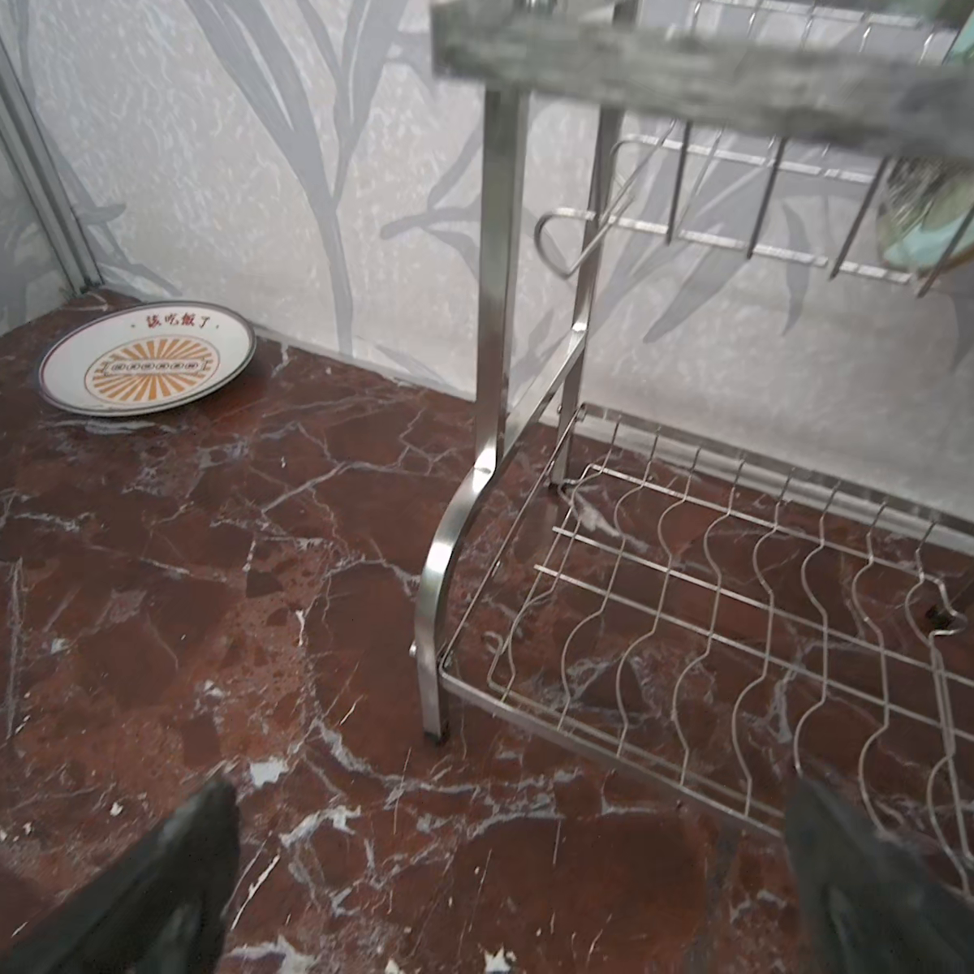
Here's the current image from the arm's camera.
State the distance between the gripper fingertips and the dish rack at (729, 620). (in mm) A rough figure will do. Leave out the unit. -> 362
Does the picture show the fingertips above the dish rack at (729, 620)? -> no
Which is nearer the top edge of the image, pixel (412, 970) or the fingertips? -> the fingertips
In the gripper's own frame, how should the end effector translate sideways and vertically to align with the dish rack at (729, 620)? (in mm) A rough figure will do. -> 165 to the right / 179 down
